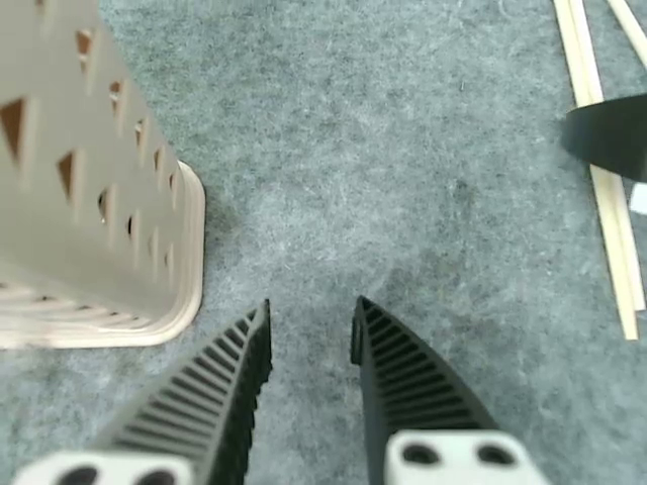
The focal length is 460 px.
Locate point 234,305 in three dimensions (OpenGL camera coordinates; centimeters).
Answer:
(-3.2, -2.2, -16.3)

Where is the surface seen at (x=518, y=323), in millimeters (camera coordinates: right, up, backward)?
(69, -28, -162)

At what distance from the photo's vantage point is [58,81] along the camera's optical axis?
80 millimetres

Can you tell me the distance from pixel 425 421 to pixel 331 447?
2.81 inches

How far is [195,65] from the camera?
0.19m

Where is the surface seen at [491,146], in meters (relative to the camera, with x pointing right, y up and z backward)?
(0.066, 0.039, -0.179)

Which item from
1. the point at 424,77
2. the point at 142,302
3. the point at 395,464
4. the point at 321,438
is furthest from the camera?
the point at 424,77

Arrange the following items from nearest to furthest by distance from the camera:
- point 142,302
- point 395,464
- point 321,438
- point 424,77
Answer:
point 395,464, point 142,302, point 321,438, point 424,77

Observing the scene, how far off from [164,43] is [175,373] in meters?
0.15

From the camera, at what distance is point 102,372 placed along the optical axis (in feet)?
0.52

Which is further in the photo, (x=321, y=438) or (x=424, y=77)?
(x=424, y=77)

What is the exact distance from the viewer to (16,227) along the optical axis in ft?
0.23

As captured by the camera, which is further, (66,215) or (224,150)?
(224,150)

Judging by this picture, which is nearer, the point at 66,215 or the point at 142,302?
the point at 66,215

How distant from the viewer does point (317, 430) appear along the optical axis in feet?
0.50

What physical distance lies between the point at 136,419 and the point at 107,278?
0.03 meters

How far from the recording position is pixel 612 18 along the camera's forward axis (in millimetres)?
190

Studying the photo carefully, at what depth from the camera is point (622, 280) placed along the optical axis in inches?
6.49

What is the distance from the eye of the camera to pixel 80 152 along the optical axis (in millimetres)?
87

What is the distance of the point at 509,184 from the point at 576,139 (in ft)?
0.09

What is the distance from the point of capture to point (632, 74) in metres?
0.18

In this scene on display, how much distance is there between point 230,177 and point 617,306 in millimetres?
149
